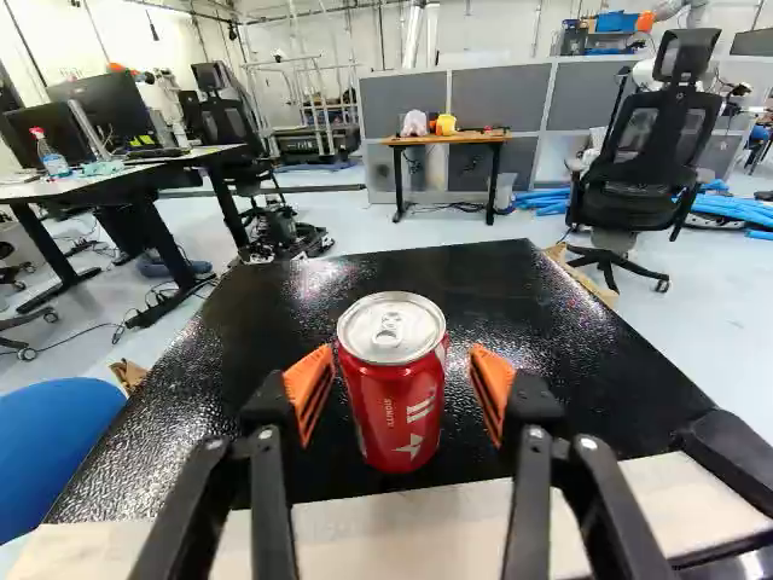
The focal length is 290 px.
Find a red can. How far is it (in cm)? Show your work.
Location: (393, 337)
Edges: (346, 381), (443, 381)
Apparent size = 443 − 346 = 97 px
Real size ≈ 5.0 cm
Depth = focal length × real size ÷ apparent size = 290 × 5.0 ÷ 97 = 14.9 cm
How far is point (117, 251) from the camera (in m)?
2.739
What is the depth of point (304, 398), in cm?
14.2
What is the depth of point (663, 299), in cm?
159.7
